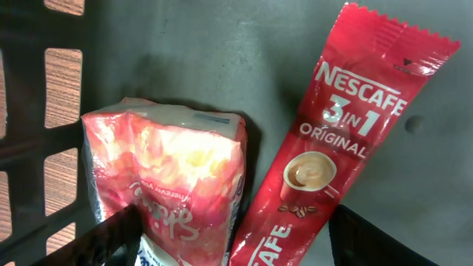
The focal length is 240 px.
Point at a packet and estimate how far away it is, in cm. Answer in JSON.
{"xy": [165, 150], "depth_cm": 8.0}
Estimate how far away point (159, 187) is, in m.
0.08
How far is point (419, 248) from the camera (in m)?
0.10
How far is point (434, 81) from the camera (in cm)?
8.2
